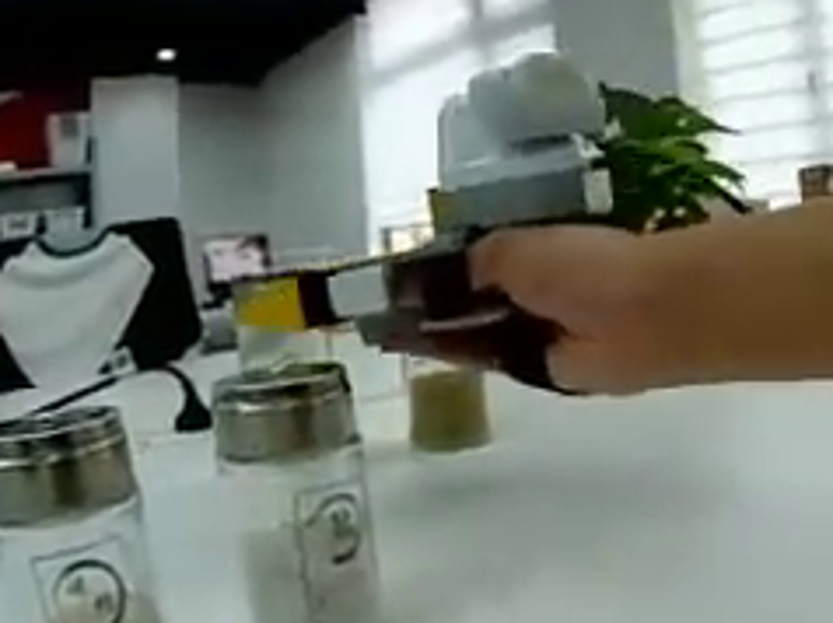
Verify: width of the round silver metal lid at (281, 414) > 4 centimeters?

Nope

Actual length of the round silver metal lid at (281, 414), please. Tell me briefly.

I make the round silver metal lid at (281, 414) about 4.0 centimeters.

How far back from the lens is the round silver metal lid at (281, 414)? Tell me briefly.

Close to 20.3 centimeters.

